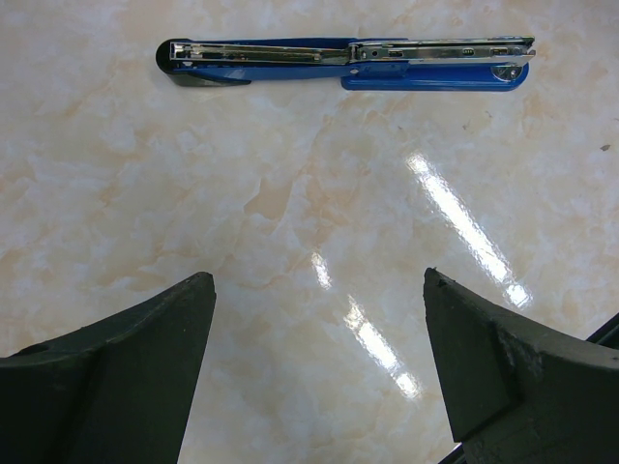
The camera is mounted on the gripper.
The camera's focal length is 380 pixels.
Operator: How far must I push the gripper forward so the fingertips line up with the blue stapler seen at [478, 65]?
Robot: 20.9 centimetres
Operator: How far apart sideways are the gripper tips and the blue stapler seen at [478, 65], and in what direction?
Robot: 12.5 centimetres to the right
